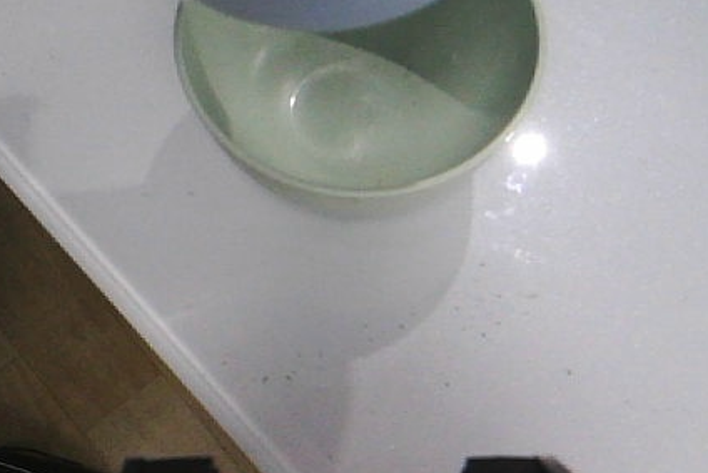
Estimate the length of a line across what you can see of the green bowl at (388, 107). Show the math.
True size ≈ 12.0 cm
Edges: (196, 108), (534, 63)
Size in the image = √((534 - 196)² + (108 - 63)²) = 341 px
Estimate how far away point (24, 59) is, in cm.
36.6
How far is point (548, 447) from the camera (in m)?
0.31
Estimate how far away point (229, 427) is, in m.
0.31
